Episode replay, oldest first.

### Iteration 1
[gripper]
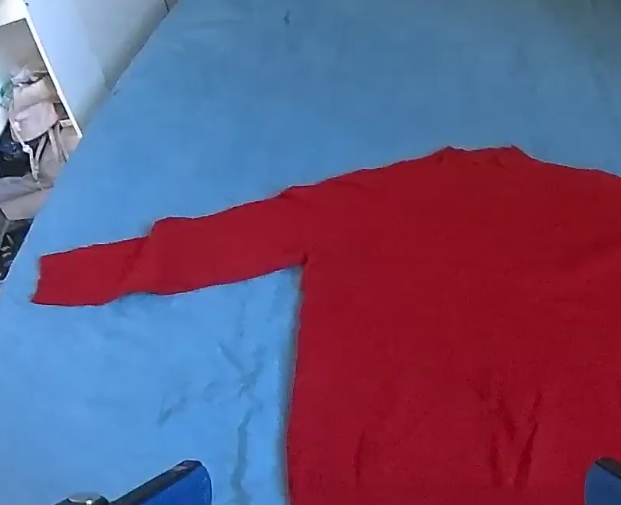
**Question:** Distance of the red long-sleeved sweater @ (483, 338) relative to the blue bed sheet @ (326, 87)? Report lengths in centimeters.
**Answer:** 57.9

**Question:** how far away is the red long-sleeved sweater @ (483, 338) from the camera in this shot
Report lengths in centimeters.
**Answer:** 57.7


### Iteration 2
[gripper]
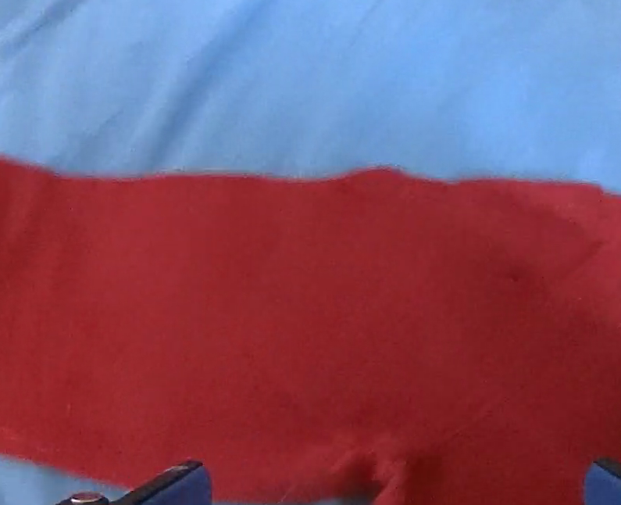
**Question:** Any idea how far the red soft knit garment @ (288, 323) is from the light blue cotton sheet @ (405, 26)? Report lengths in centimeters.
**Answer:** 21.7

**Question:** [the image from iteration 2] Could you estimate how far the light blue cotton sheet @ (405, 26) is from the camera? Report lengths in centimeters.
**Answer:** 34.1

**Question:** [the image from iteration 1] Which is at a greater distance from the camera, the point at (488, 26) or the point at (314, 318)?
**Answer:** point at (488, 26)

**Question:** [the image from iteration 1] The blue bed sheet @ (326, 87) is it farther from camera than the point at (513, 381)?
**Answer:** Yep.

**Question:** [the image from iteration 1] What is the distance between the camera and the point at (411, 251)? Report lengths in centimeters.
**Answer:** 68.1

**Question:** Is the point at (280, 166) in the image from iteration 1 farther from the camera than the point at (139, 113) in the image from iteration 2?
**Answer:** Yep.

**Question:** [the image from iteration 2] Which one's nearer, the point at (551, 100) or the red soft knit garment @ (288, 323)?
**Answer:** red soft knit garment @ (288, 323)

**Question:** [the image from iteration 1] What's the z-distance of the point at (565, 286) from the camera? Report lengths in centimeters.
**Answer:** 61.8

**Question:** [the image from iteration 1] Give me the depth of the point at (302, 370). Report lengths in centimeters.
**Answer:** 57.3

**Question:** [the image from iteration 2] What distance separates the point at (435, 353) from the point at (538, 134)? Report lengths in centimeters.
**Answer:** 14.8

